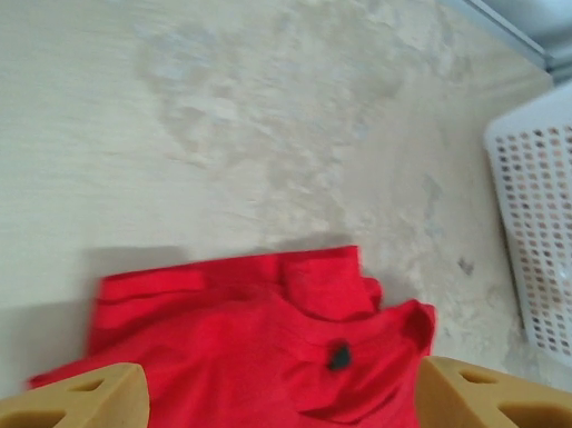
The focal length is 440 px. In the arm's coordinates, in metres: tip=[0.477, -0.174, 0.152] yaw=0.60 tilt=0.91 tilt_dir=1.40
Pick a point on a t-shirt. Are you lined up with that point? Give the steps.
T-shirt: at (234, 345)
Going straight down, the gripper lands at: (80, 328)
Gap right in the image ≈ 0.070 m
Gap up in the image ≈ -0.011 m
Image right, in the arm's axes = (cos(yaw), sin(yaw)) = (cos(0.60), sin(0.60)) = (0.825, 0.565)
Image up, in the arm's axes = (-sin(yaw), cos(yaw)) = (-0.565, 0.825)
Move = gap right × image right + gap up × image up = 0.070 × (0.825, 0.565) + (-0.011) × (-0.565, 0.825) = (0.064, 0.030) m
Target = tip + move = (0.477, -0.174) + (0.064, 0.030) = (0.541, -0.144) m
Distance to move = √(0.064² + 0.030²) = 0.071 m
Lined up (within 0.02 m)? 0.071 ≥ 0.02, so no
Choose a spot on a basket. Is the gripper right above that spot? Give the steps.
Basket: at (568, 245)
Going straight down, the gripper lands at: (80, 328)
Gap right in the image ≈ 0.428 m
Gap up in the image ≈ 0.059 m
Image right, in the arm's axes = (cos(yaw), sin(yaw)) = (cos(0.60), sin(0.60)) = (0.825, 0.565)
Image up, in the arm's axes = (-sin(yaw), cos(yaw)) = (-0.565, 0.825)
Move = gap right × image right + gap up × image up = 0.428 × (0.825, 0.565) + 0.059 × (-0.565, 0.825) = (0.320, 0.290) m
Target = tip + move = (0.477, -0.174) + (0.320, 0.290) = (0.797, 0.116) m
Distance to move = √(0.320² + 0.290²) = 0.432 m
Lined up (within 0.02 m)? 0.432 ≥ 0.02, so no
